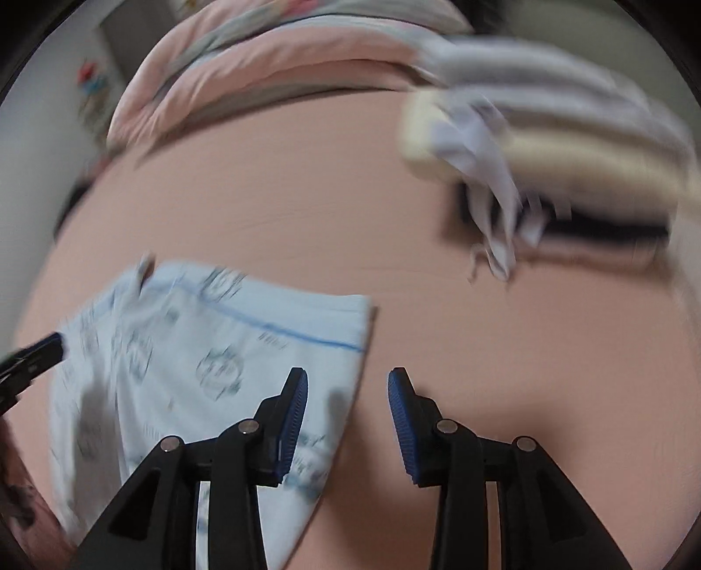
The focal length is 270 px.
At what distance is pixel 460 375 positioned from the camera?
171mm

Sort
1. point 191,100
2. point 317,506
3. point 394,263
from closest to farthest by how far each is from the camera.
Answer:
point 317,506, point 394,263, point 191,100

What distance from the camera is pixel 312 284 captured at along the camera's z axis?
0.758ft

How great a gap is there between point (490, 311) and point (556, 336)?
2.46 inches

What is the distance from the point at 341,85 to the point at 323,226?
1.161 feet

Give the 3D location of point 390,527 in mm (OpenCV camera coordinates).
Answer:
(25, 150, 126)

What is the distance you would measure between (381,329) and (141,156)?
742 millimetres

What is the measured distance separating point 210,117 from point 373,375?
598mm

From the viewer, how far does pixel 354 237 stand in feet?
0.817

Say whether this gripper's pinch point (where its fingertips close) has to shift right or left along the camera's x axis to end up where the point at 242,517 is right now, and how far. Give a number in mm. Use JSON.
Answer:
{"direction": "left", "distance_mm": 25}

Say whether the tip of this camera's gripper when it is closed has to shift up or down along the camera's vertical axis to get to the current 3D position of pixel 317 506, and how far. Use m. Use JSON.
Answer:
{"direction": "down", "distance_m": 0.105}

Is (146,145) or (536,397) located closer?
(536,397)

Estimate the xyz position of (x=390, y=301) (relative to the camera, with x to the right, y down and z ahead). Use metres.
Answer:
(0.030, 0.003, 0.210)

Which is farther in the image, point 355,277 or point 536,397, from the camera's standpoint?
point 355,277

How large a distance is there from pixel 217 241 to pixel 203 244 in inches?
0.94

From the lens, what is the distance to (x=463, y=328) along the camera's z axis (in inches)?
7.33

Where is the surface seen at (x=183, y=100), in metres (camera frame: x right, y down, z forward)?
(-0.343, -0.402, 0.356)

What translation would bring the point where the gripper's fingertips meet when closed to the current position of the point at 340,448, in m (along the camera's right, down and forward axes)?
(-0.008, 0.065, 0.031)

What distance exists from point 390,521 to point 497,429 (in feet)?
0.310

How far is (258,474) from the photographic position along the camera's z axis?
0.203 feet

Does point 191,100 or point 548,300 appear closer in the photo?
point 548,300

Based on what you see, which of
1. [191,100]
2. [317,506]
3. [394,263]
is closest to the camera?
[317,506]

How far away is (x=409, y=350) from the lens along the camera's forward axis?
18.7 centimetres

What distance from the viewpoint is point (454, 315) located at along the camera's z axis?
0.192 meters

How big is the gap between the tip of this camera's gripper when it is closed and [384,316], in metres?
0.082

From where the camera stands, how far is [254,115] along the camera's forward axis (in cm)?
43.6

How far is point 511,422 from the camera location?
0.477 feet
